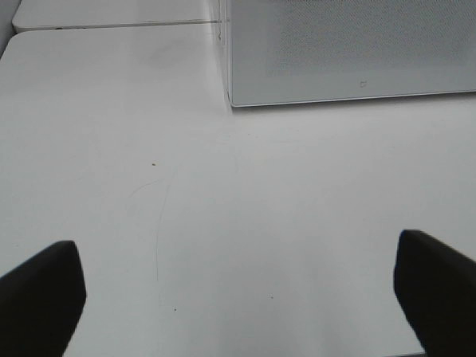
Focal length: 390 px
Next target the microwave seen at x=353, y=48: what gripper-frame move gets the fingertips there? right 14.2 centimetres, up 4.5 centimetres, forward 39.6 centimetres
